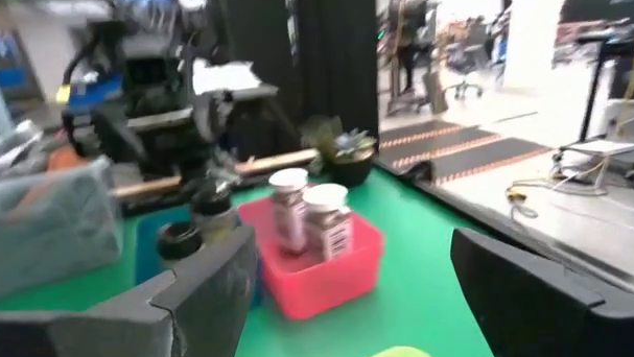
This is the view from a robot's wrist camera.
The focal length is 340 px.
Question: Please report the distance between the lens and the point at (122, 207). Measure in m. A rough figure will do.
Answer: Maybe 0.62 meters.

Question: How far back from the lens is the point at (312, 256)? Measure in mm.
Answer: 400 millimeters or so.

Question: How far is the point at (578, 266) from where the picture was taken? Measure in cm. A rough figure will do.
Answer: The camera is 36 centimeters from the point at (578, 266).

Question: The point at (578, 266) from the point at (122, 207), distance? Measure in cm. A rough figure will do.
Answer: Estimated: 69 centimeters.

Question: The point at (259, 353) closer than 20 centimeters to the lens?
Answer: Nope.

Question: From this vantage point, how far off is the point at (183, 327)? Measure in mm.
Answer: The point at (183, 327) sits about 62 millimeters away.

